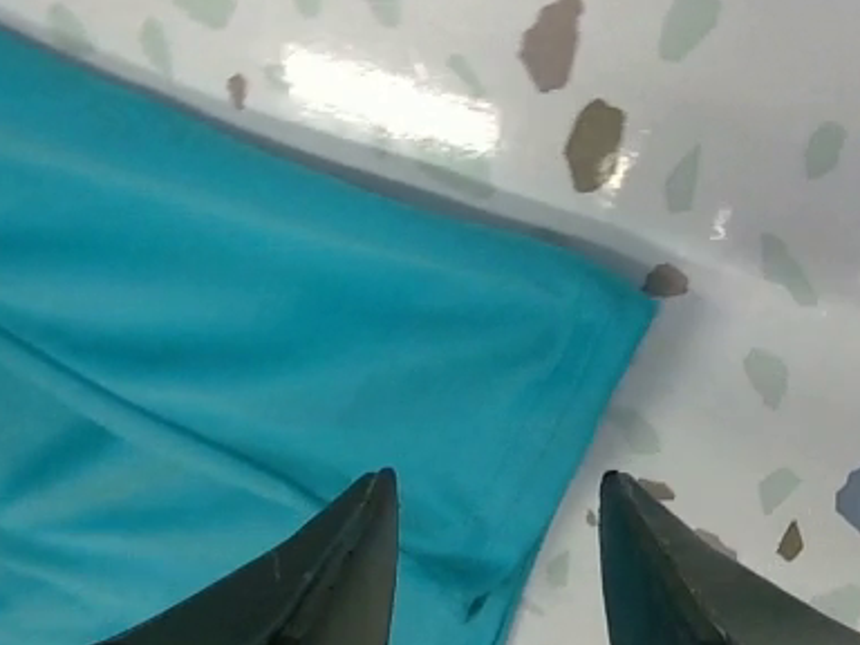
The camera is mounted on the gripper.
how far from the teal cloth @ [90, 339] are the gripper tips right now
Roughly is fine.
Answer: About 18 centimeters from the teal cloth.
